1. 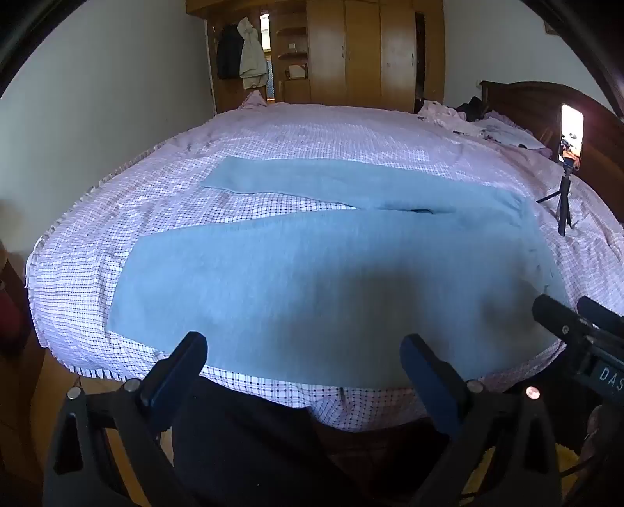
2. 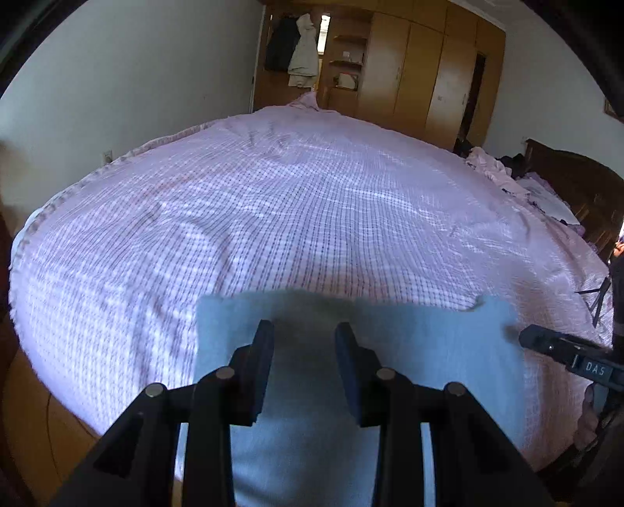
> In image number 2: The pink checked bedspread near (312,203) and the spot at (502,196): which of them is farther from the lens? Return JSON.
{"result": "spot at (502,196)"}
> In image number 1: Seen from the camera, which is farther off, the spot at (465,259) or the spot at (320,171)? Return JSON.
{"result": "spot at (320,171)"}
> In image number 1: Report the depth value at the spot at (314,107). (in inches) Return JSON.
{"result_in": 49.2}
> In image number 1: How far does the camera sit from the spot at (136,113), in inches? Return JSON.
{"result_in": 54.6}
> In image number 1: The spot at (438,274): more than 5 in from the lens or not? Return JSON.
{"result": true}
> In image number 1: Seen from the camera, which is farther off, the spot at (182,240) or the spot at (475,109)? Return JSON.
{"result": "spot at (475,109)"}
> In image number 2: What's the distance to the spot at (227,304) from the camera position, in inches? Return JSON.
{"result_in": 6.7}
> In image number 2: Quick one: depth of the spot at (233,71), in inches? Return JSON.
{"result_in": 78.7}
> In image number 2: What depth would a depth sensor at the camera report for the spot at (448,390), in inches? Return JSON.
{"result_in": 2.5}
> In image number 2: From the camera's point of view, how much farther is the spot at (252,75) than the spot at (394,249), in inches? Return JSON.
{"result_in": 85.6}
